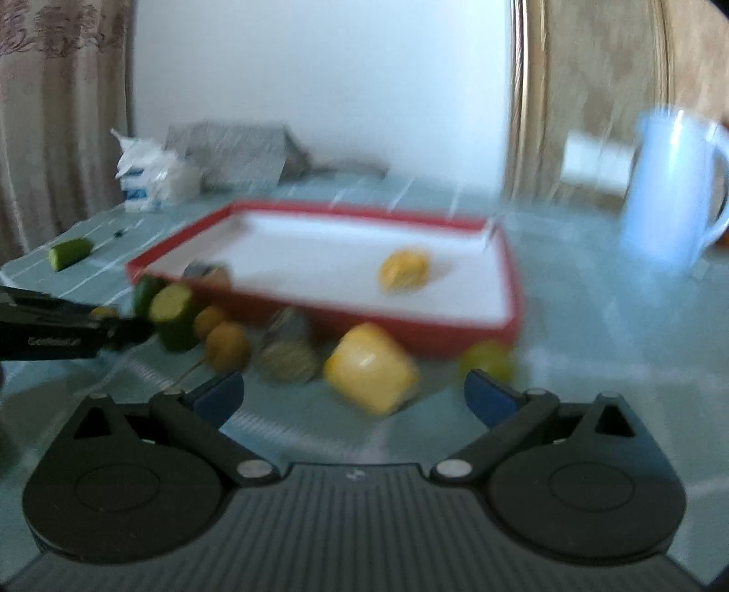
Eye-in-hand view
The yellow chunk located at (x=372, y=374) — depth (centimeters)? I'd say 17.1 centimetres.
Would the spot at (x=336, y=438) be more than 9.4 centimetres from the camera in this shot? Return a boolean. true
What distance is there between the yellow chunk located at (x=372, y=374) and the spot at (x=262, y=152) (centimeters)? Around 53.8 centimetres.
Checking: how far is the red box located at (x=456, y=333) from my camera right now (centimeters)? Estimated at 19.5 centimetres.
